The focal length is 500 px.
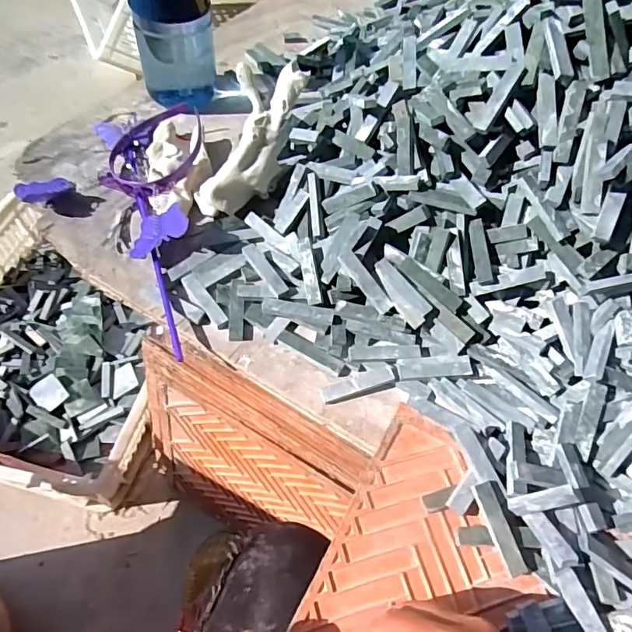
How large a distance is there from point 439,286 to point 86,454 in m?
0.65

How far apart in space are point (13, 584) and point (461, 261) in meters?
0.75

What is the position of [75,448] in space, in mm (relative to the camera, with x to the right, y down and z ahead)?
(-379, 210, 792)

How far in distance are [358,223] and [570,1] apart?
0.24 meters

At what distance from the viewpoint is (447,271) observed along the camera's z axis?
44.6 centimetres

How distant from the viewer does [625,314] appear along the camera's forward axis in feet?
1.35

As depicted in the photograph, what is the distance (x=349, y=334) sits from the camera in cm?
44.7

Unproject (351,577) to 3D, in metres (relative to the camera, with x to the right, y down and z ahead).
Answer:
(0.025, 0.183, 0.350)

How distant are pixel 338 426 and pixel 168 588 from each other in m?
0.53

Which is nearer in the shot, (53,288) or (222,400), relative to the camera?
(222,400)

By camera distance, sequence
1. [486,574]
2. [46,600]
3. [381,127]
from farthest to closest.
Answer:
[46,600]
[381,127]
[486,574]

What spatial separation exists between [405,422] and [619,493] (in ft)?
0.56

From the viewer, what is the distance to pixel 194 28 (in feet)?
1.68

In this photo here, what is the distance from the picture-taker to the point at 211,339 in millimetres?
445

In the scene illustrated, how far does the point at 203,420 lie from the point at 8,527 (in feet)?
1.25

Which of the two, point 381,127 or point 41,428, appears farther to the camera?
point 41,428

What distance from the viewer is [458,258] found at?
443 mm

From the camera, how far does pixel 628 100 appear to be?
386 millimetres

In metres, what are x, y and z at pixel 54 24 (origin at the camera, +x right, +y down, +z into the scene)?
(-0.681, -0.758, 1.304)

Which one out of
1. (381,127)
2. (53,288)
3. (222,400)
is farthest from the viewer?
(53,288)

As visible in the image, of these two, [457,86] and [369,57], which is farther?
[369,57]

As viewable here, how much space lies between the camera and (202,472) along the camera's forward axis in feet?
2.35

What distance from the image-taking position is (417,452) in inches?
15.61
